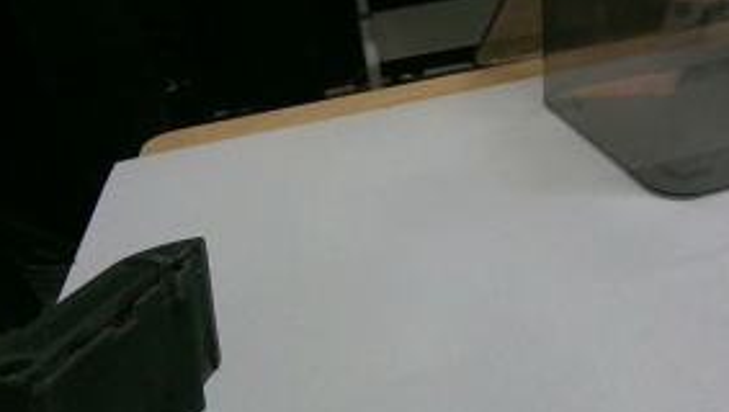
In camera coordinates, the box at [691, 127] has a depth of 9.9 inches.
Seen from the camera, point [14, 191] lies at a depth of 56.3 inches.
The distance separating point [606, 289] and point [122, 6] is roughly 53.1 inches.
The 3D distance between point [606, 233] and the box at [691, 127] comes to 2.5 inches.
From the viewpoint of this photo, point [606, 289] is 8.9 inches away.
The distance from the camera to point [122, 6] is 52.2 inches.
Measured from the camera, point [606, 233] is 10.2 inches away.
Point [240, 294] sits 10.6 inches from the camera.
